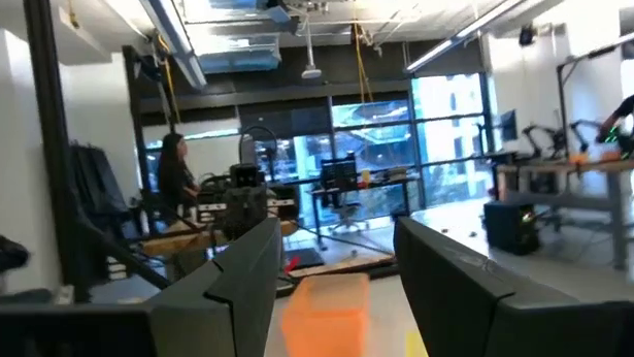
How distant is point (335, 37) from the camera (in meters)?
4.571

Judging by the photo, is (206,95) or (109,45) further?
(206,95)

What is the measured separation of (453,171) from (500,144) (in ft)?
3.558

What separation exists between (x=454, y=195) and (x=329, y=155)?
74.99 inches

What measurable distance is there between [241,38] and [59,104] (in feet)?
11.632

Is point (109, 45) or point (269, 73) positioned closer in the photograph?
point (109, 45)

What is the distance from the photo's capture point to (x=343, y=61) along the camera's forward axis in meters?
4.889

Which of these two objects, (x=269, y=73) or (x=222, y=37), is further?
(x=269, y=73)

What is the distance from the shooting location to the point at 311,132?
477.5cm

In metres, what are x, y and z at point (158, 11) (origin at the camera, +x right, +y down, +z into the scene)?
(-1.170, -1.228, 2.459)

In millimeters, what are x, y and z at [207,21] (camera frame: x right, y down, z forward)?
(-1109, -1598, 3402)

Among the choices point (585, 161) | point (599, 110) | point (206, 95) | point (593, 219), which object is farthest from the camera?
point (206, 95)

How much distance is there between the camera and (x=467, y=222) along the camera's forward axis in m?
4.324

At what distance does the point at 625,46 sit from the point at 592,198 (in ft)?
6.476

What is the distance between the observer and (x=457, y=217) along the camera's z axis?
4.574 metres

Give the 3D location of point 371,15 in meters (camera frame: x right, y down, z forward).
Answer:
(0.672, -1.992, 4.127)

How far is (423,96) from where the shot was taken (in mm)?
4971

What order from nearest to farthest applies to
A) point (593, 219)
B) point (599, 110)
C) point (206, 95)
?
1. point (593, 219)
2. point (599, 110)
3. point (206, 95)

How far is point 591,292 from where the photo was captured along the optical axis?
222.0 centimetres

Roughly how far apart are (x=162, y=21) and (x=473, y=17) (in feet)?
12.862

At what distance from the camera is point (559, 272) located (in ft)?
8.556

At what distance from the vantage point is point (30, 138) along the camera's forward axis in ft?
10.540

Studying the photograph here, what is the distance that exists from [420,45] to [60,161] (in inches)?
204.60
